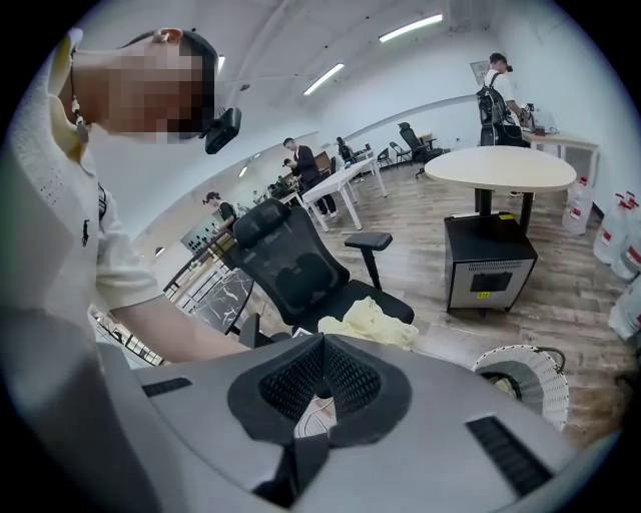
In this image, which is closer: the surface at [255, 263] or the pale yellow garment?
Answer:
pale yellow garment
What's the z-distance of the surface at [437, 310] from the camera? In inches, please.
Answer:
36.4
